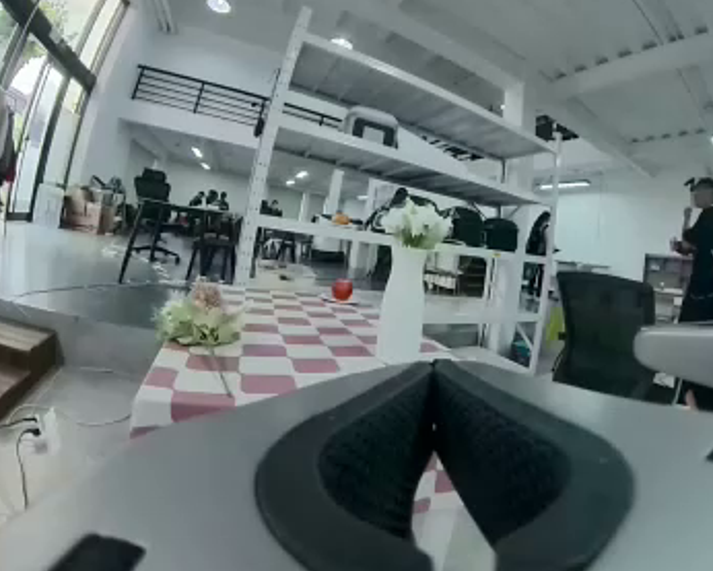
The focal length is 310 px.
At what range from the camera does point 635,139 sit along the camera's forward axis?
299.1 centimetres

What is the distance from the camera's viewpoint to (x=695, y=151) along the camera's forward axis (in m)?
2.440

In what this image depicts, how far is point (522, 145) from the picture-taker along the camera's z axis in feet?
6.367

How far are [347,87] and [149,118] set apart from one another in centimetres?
611.4

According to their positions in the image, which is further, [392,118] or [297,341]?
[392,118]

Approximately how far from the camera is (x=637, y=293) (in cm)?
87.1

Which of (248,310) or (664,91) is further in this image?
(664,91)

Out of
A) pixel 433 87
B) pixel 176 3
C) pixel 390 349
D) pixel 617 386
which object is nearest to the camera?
pixel 390 349

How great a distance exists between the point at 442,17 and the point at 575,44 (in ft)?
4.114

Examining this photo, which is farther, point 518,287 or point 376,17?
point 518,287

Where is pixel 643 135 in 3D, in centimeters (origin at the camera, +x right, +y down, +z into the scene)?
(397.7, -196.1, 280.3)

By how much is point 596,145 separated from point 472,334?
3.131m

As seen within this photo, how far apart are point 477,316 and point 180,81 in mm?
7283

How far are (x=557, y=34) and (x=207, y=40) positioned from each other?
6.978 metres

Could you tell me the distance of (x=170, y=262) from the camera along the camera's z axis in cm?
373.2

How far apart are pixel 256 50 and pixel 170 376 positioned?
7658 mm

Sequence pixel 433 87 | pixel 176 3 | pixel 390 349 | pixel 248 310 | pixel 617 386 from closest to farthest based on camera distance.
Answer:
pixel 390 349, pixel 248 310, pixel 617 386, pixel 433 87, pixel 176 3

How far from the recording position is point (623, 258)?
13.943 ft

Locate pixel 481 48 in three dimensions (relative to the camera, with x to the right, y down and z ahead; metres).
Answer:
(0.988, -1.997, 1.984)

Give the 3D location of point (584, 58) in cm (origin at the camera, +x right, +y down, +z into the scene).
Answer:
(203.5, -203.9, 184.1)

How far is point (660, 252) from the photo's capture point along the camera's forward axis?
3.634 meters

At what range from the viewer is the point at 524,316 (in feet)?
6.617

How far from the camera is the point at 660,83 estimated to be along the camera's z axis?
169.9cm
